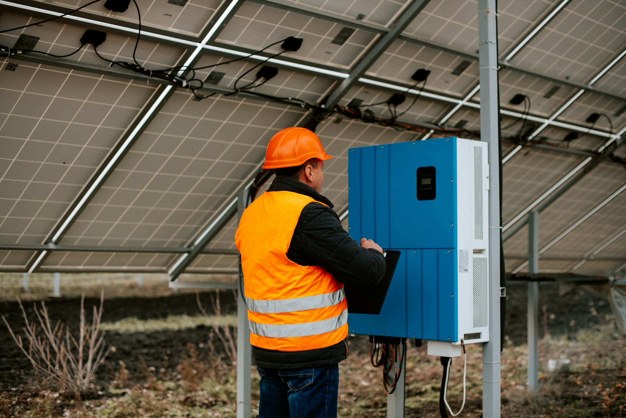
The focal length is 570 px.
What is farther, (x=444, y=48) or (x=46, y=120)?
(x=444, y=48)

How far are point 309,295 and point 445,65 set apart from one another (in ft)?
12.4

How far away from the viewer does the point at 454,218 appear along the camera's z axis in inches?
132

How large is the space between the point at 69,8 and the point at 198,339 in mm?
8595

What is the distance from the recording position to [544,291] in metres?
15.8

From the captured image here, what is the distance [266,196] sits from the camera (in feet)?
8.70

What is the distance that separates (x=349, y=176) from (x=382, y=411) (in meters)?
3.49

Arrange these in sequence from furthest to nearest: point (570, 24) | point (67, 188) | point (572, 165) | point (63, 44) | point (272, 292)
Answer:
point (572, 165) → point (570, 24) → point (67, 188) → point (63, 44) → point (272, 292)

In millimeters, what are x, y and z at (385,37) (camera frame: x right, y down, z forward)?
(626, -1481, 4898)

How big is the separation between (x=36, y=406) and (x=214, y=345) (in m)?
5.41

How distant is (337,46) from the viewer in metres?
4.91

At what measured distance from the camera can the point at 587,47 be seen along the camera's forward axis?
608 cm

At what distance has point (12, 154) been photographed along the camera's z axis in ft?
14.4

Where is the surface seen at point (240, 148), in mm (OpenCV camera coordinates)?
(-680, -569, 5344)

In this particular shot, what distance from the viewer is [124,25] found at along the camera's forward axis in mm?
4035

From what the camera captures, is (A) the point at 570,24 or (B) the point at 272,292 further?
(A) the point at 570,24

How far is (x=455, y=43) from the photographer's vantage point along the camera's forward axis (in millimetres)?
5391

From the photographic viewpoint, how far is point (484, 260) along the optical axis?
11.5ft

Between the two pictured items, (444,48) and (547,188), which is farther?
(547,188)

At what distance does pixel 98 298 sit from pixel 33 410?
27.0ft

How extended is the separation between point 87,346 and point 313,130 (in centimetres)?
639

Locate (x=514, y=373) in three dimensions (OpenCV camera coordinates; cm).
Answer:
(286, 233, 805)

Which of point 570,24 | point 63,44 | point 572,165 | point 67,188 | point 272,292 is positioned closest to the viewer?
point 272,292
